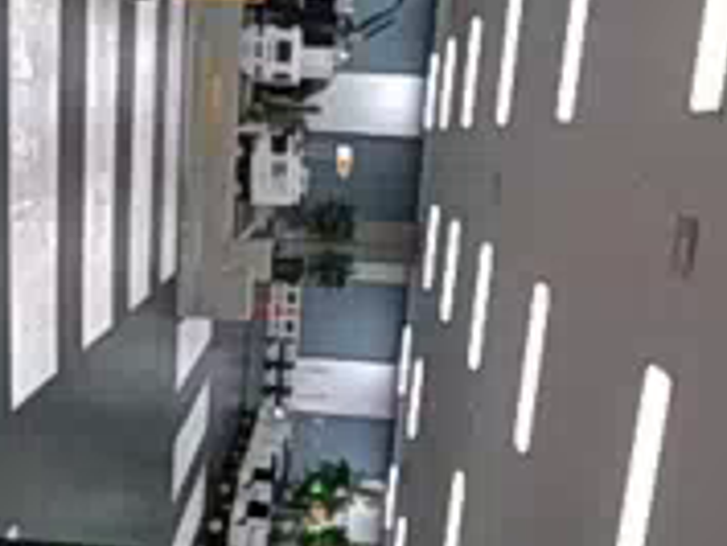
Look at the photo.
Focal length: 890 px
* **depth reading for pixel (416, 30) (feet):** 45.4
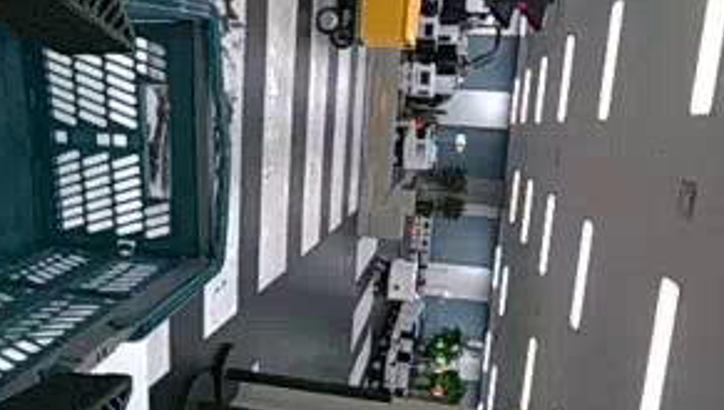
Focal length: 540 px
* **depth reading for pixel (210, 359) (feet):** 8.6
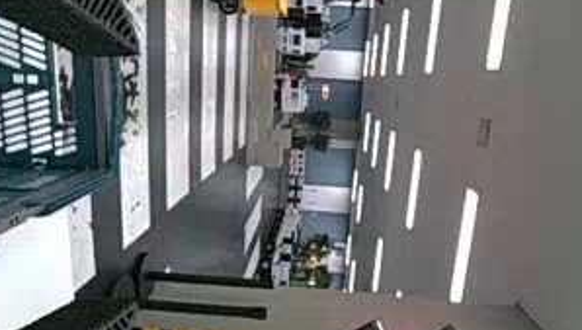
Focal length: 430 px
* **depth reading for pixel (161, 118) (feet):** 9.8
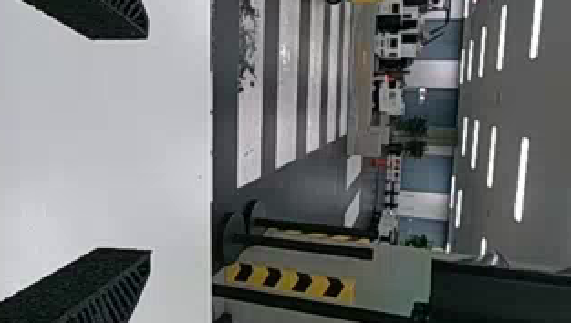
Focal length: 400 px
* **depth reading for pixel (232, 294) (feet):** 5.3
